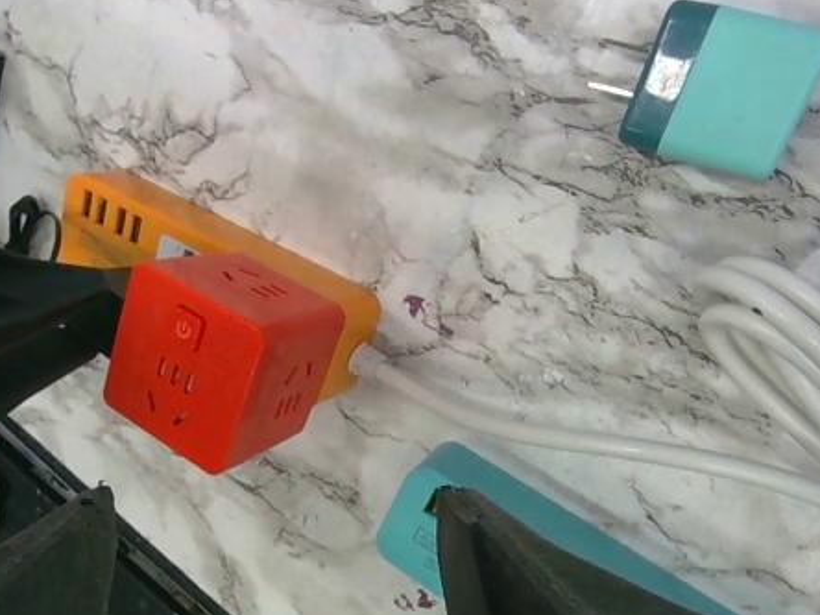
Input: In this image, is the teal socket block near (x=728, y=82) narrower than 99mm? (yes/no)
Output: yes
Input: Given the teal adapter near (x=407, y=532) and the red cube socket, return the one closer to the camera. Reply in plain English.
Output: The closer one is the red cube socket.
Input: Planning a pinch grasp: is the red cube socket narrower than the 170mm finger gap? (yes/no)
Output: yes
